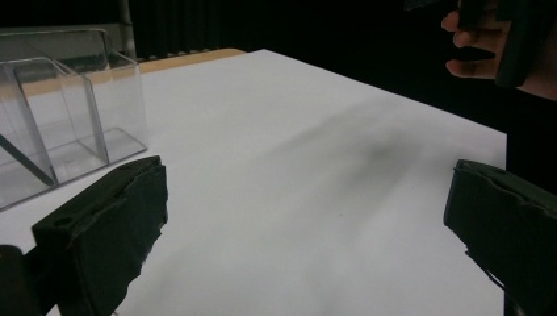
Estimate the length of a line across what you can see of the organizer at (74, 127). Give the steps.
Actual size: about 12.3 cm
Opposite edges: (65, 30), (74, 178)
Size in the image = sqrt((74 - 65)^2 + (178 - 30)^2) = 148 px
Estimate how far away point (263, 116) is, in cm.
38.1
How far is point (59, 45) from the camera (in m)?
0.23
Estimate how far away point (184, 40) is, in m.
2.36
